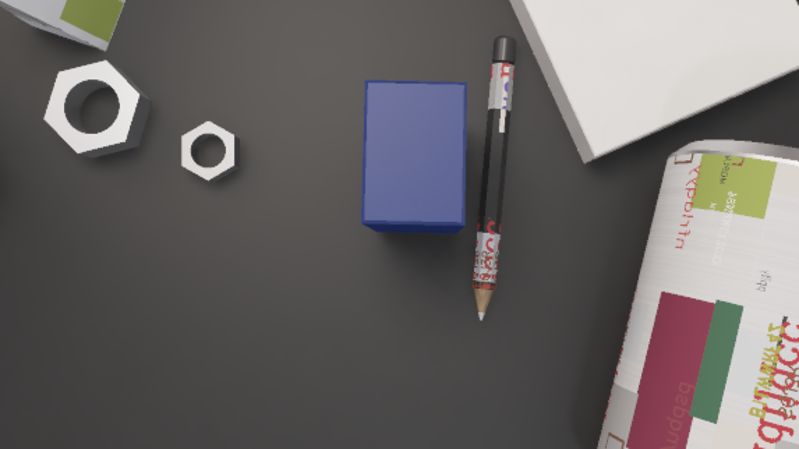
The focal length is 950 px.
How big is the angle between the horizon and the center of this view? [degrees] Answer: 87
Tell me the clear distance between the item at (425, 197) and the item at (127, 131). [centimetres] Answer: 7.3
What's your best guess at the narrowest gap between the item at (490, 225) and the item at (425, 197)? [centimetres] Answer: 0.6
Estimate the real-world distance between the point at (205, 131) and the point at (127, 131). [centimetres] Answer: 2.3
